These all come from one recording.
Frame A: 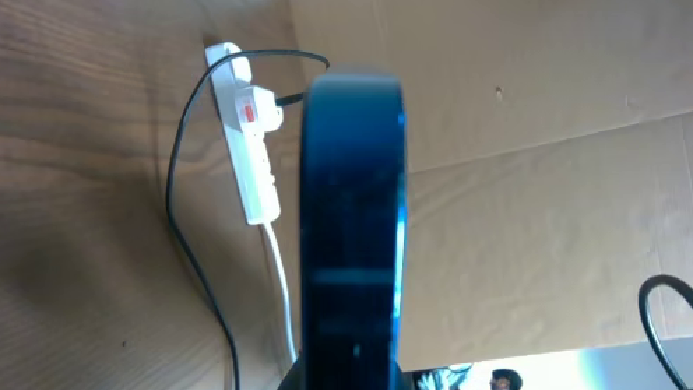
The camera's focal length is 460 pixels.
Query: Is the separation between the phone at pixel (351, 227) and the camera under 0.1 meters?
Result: yes
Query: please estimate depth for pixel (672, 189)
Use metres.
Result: approx. 0.804 meters
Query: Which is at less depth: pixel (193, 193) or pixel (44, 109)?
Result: pixel (44, 109)
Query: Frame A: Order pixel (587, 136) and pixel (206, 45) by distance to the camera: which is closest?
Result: pixel (206, 45)
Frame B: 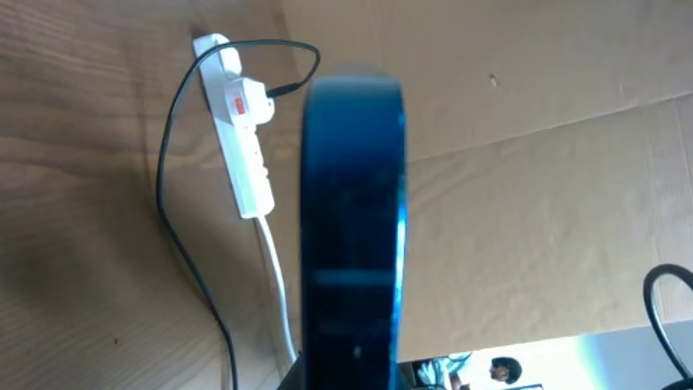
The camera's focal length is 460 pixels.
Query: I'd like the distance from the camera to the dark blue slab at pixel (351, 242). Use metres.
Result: approx. 0.055 meters
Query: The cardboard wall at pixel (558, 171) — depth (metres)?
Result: approx. 0.851 meters
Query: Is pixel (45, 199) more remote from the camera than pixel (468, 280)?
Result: no
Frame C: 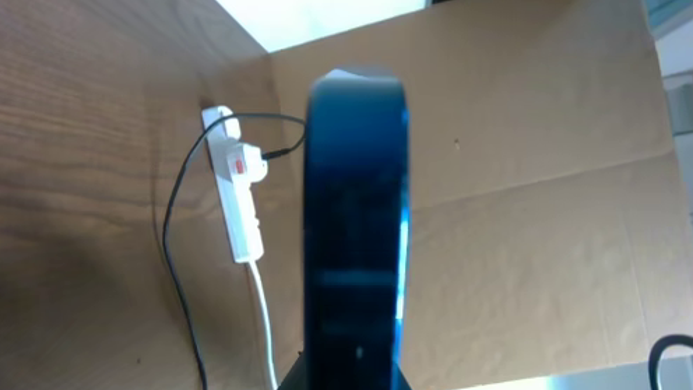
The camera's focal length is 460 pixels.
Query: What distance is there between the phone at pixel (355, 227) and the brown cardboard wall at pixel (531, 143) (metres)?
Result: approx. 0.964 meters
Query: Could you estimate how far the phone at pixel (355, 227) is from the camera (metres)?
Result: approx. 0.053 meters
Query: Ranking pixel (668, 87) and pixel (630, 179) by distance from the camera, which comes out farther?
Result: pixel (668, 87)
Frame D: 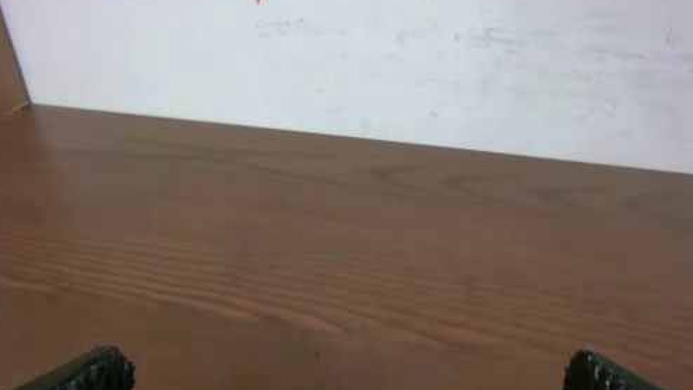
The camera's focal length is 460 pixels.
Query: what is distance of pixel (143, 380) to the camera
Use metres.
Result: approx. 0.273 meters
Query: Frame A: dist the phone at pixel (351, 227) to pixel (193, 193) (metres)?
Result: approx. 0.403 meters
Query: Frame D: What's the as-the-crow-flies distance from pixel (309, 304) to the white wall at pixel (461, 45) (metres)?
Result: approx. 0.371 meters
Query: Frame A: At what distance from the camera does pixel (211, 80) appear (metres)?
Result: approx. 0.516 meters
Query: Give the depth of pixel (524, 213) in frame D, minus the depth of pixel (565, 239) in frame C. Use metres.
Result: -0.449 meters
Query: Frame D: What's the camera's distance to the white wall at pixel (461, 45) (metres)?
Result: approx. 0.546 meters
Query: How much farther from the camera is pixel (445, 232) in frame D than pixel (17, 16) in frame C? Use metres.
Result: 0.114 meters
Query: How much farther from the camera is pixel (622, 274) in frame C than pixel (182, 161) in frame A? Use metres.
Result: 0.473 meters
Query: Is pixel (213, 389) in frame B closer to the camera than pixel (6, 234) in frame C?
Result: no
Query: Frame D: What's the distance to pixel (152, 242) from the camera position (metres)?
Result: approx. 0.393 meters
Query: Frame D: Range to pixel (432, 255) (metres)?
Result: approx. 0.400 meters
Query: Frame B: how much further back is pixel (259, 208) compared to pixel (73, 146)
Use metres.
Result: approx. 0.225 meters
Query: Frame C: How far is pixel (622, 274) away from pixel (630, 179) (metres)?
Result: approx. 0.191 meters
